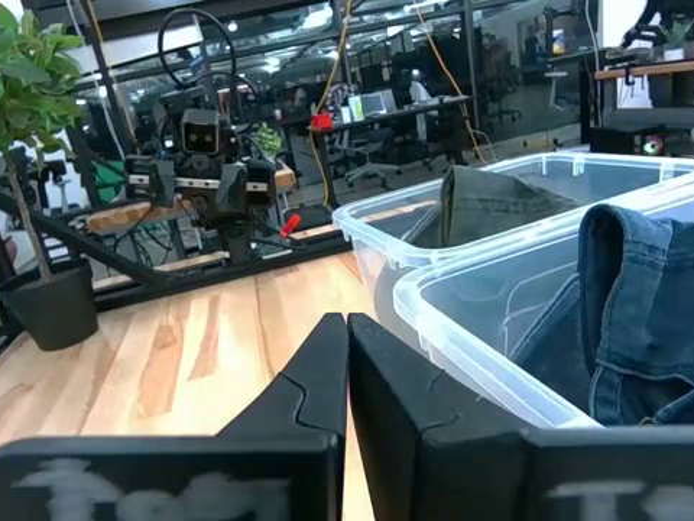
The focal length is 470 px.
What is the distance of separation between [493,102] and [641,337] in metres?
4.89

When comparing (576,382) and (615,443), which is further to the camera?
(576,382)

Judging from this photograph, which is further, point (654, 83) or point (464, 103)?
point (464, 103)

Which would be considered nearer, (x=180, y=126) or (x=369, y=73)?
(x=180, y=126)

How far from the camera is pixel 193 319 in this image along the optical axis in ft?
2.04

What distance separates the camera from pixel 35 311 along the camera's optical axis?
57.8 cm

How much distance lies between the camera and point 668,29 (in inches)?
127.70

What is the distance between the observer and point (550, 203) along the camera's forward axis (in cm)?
44.8

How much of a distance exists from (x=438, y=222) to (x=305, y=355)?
0.39m

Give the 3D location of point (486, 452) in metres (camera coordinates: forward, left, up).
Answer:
(0.045, -0.013, -0.018)

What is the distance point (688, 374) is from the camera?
251 mm

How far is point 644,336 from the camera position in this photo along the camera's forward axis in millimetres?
264

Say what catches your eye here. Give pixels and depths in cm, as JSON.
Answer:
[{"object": "denim hat", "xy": [658, 319], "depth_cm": 26.7}]

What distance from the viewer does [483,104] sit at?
471.6 centimetres

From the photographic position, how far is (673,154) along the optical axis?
315.1 cm

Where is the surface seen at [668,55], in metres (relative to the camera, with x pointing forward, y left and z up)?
(3.168, -2.072, 1.325)

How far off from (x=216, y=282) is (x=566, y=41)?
15.163 ft

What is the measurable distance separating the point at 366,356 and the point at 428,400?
19mm
